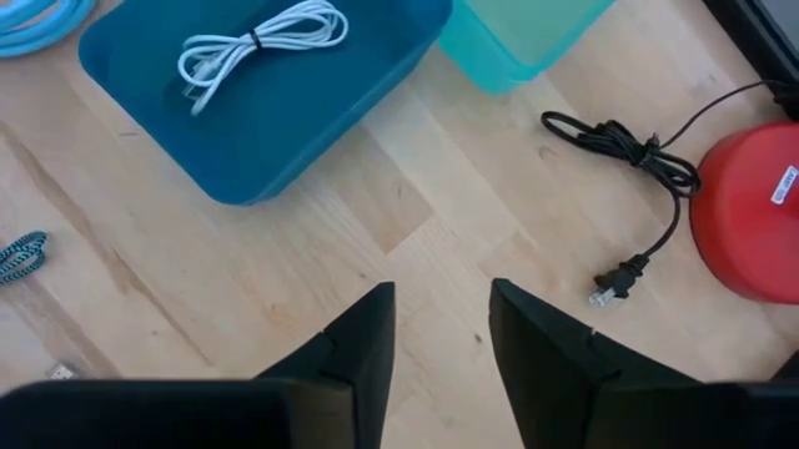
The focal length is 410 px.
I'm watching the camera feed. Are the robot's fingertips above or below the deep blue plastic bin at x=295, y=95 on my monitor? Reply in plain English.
The robot's fingertips appear below the deep blue plastic bin at x=295, y=95 in the photo.

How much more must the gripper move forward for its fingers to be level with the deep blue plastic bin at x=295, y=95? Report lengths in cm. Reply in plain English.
The fingertips would draw level with the deep blue plastic bin at x=295, y=95 after a forward move of 21.2 cm.

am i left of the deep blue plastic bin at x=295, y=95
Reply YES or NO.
NO.

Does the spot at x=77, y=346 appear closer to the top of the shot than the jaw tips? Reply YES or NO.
NO.

